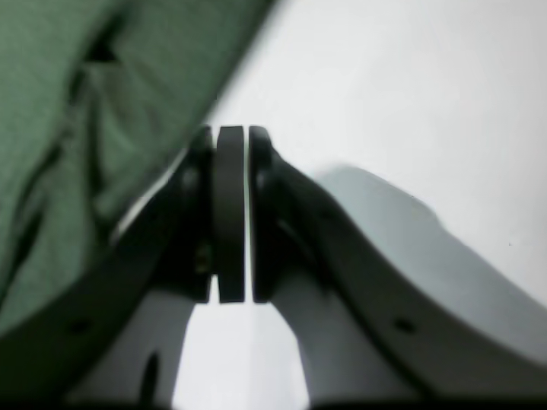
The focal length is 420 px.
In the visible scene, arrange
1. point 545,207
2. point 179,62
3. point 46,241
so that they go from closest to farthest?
point 545,207, point 179,62, point 46,241

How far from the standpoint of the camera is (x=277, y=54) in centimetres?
14.9

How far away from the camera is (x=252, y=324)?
154 mm

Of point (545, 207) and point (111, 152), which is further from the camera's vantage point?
point (111, 152)

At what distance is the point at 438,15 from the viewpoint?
115 millimetres

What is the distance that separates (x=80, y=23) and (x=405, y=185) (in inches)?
8.44

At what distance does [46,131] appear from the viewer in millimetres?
254

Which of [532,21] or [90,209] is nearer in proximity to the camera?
[532,21]

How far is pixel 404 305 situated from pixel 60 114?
0.801 feet

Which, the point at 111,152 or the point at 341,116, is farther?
the point at 111,152

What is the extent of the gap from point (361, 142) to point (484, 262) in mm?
48

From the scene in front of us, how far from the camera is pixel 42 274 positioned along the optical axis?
0.826 feet

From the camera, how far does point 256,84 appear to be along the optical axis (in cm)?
15.4

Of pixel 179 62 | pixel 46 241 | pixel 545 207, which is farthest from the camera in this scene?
pixel 46 241

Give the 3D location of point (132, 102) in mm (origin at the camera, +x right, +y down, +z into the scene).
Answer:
(-70, -51, 201)

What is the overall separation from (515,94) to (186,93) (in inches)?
4.91

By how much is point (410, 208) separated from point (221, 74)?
9.2cm

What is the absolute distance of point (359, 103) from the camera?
0.130 meters

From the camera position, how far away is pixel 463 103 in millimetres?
112

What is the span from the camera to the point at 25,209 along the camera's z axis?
0.268m

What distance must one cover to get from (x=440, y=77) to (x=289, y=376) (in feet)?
0.347

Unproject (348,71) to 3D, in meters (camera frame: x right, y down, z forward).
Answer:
(0.024, -0.043, 0.132)

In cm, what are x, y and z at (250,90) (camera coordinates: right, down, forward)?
(-0.9, -4.4, 15.6)
